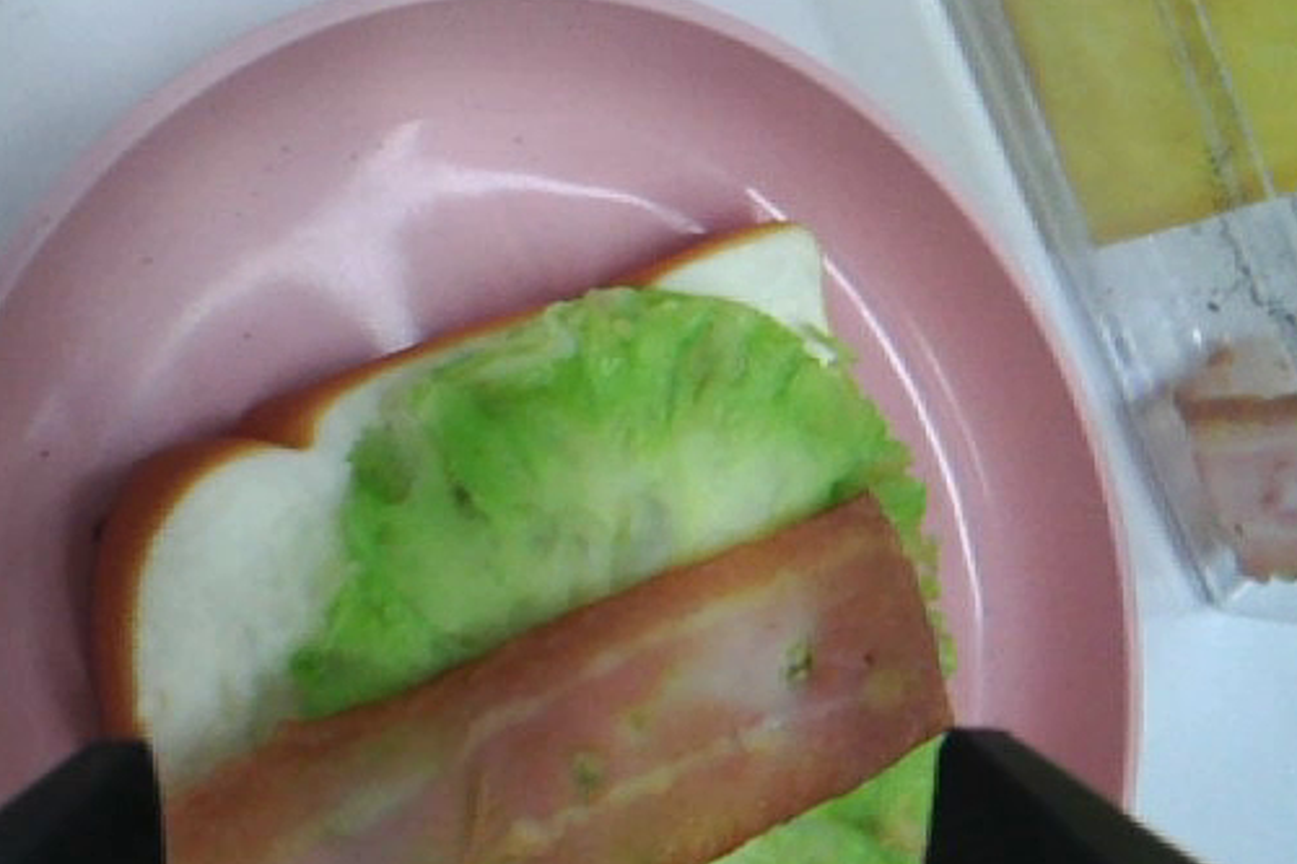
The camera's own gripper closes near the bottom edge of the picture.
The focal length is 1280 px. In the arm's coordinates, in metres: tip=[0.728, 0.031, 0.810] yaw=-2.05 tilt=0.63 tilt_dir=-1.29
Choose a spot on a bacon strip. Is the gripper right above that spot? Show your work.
Bacon strip: pixel (405, 854)
Going straight down, the gripper lands at: (353, 750)
Gap right in the image ≈ 0.007 m
Gap up in the image ≈ -0.014 m
Image right, in the arm's axes = (cos(yaw), sin(yaw)) = (cos(-2.05), sin(-2.05)) = (-0.461, -0.887)
Image up, in the arm's axes = (-sin(yaw), cos(yaw)) = (0.887, -0.461)
Move = gap right × image right + gap up × image up = 0.007 × (-0.461, -0.887) + (-0.014) × (0.887, -0.461) = (-0.016, 0.000) m
New position = tip + move = (0.728, 0.031) + (-0.016, 0.000) = (0.712, 0.031) m
Length of the move = √((-0.016)² + 0.000²) = 0.016 m
Lined up (within 0.02 m)? 0.016 < 0.02, so yes
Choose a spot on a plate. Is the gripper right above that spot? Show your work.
Plate: pixel (405, 162)
Going straight down, the gripper lands at: (353, 750)
Gap right in the image ≈ 0.015 m
Gap up in the image ≈ 0.086 m
Image right, in the arm's axes = (cos(yaw), sin(yaw)) = (cos(-2.05), sin(-2.05)) = (-0.461, -0.887)
Image up, in the arm's axes = (-sin(yaw), cos(yaw)) = (0.887, -0.461)
Move = gap right × image right + gap up × image up = 0.015 × (-0.461, -0.887) + 0.086 × (0.887, -0.461) = (0.069, -0.053) m
New position = tip + move = (0.728, 0.031) + (0.069, -0.053) = (0.797, -0.022) m
Length of the move = √(0.069² + (-0.053)²) = 0.087 m
Lined up (within 0.02 m)? 0.087 ≥ 0.02, so no
